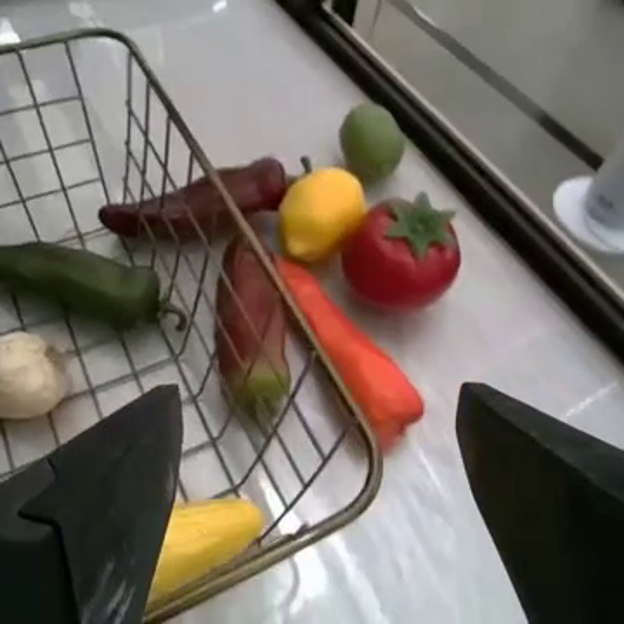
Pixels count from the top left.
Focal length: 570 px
Input: If you nudge a selection box from the dark red pepper at (x=259, y=182) to the red tomato at (x=403, y=253) on this image using arrow keys, do you press right or left? Format: JSON
Output: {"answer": "right"}
Input: If this photo were mirrored left-to-right, would the red tomato at (x=403, y=253) then appear to the right of the dark red pepper at (x=259, y=182)? Format: JSON
Output: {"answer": "no"}
